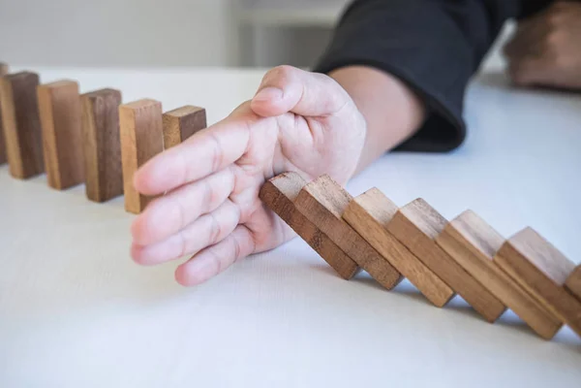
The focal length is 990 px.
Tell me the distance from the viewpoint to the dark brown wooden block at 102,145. 23.4 inches
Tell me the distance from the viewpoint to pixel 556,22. 33.8 inches
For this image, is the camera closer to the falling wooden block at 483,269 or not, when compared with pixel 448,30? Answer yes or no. yes
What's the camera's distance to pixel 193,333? 18.2 inches
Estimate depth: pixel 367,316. 18.8 inches
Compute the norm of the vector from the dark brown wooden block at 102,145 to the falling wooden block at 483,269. 9.8 inches
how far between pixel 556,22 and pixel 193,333 20.9 inches
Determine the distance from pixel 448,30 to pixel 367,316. 14.7 inches
